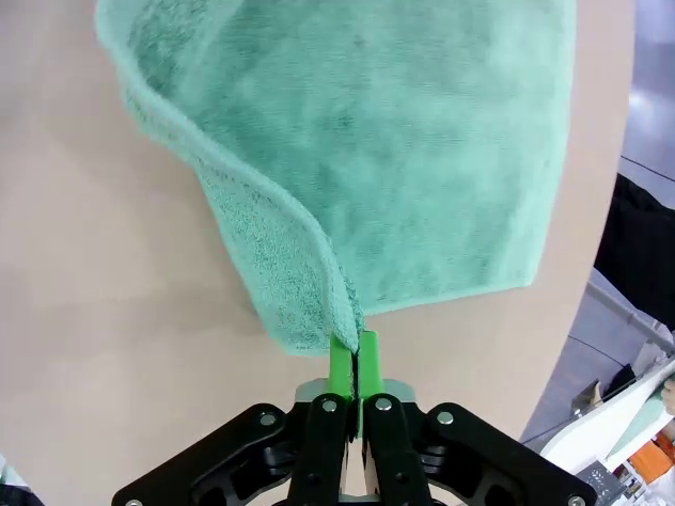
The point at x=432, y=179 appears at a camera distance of 23.8 centimeters.
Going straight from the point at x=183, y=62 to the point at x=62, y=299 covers 15.7 centimeters.
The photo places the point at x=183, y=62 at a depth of 15.9 centimeters.
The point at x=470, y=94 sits 22.0 centimeters from the camera.
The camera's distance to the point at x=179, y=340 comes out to 23.1 centimeters.
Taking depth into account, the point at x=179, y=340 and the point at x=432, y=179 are 19.1 centimeters apart.
